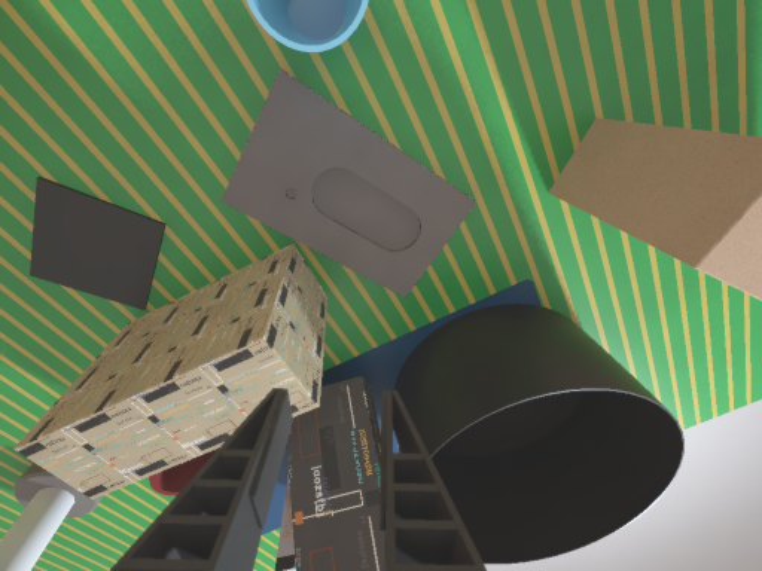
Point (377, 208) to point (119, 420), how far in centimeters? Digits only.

24

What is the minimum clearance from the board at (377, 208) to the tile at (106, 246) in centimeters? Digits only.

6

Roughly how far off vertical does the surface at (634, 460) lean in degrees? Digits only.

1

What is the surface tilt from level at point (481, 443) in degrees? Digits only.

0

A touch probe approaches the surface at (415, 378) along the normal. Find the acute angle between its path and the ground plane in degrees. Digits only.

2

